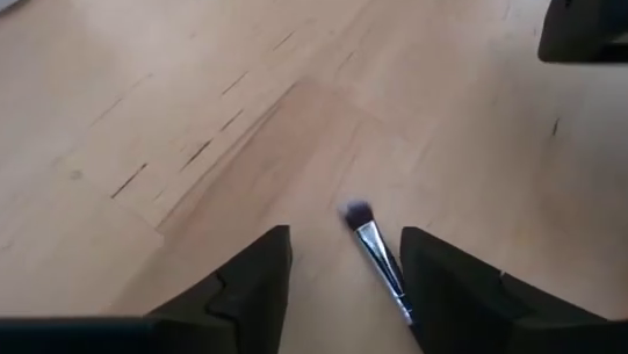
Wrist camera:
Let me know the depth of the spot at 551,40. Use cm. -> 12
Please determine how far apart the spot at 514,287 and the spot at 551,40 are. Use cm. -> 9
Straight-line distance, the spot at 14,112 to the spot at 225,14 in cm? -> 8
